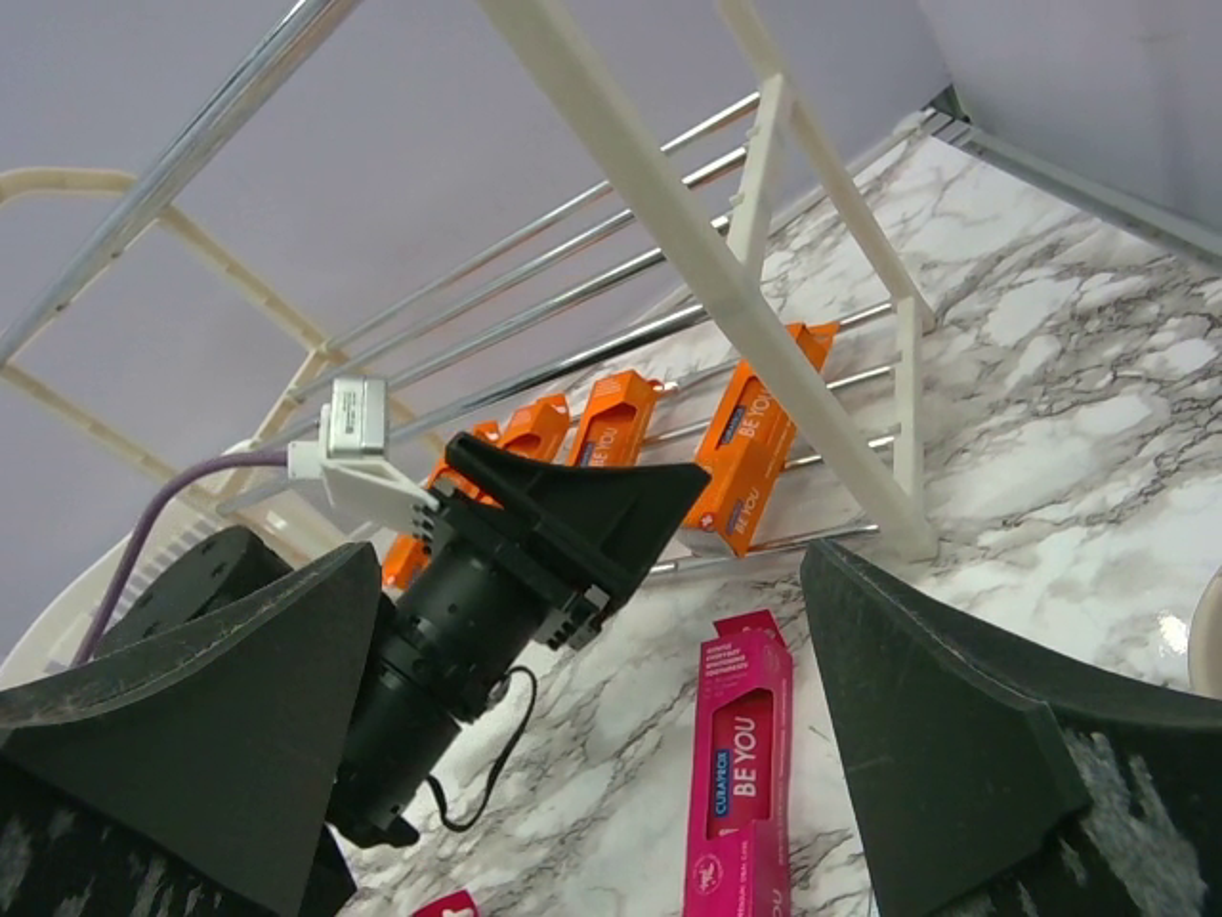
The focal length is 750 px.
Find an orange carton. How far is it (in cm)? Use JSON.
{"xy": [621, 402], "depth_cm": 54.6}
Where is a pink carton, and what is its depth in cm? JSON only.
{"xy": [745, 696], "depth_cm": 37.4}
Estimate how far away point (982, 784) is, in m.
0.075
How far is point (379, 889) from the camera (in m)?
0.481
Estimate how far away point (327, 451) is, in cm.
31.6
